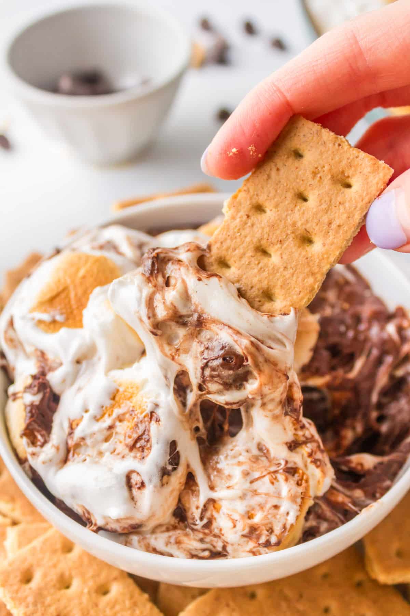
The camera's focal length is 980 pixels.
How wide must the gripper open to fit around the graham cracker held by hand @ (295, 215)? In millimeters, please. It's about 35 millimeters across.
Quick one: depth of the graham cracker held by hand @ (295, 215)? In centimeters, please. I'd say 28.3 centimeters.
